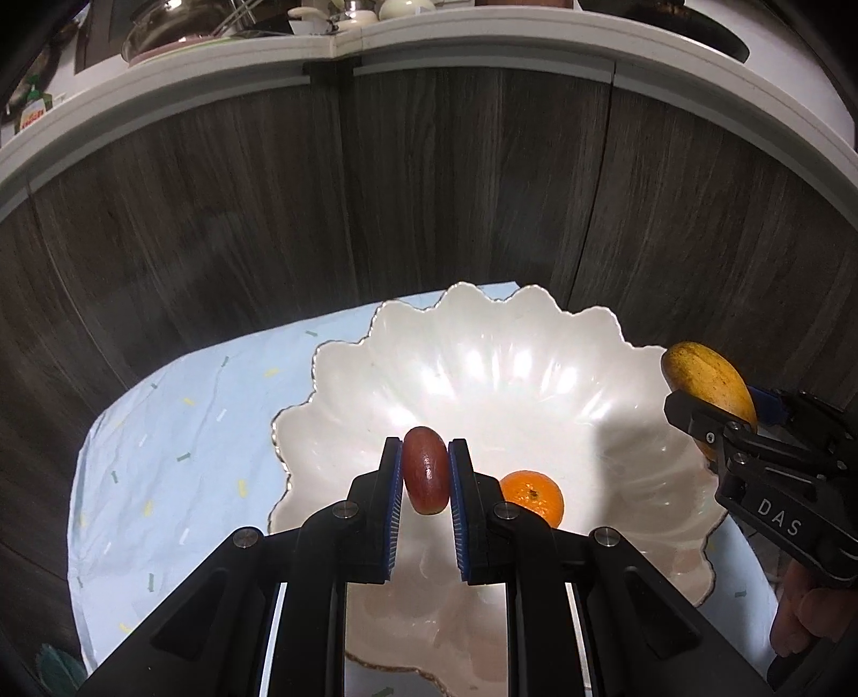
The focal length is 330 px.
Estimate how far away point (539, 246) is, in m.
0.36
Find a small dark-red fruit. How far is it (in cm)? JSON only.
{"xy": [425, 469], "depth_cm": 10.5}
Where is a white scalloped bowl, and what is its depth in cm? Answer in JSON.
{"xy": [483, 349], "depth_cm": 26.8}
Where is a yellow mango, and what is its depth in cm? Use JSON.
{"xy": [708, 381], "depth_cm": 11.9}
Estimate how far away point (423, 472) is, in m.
0.10
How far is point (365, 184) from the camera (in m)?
0.45
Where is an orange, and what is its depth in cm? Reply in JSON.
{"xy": [534, 496], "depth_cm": 16.5}
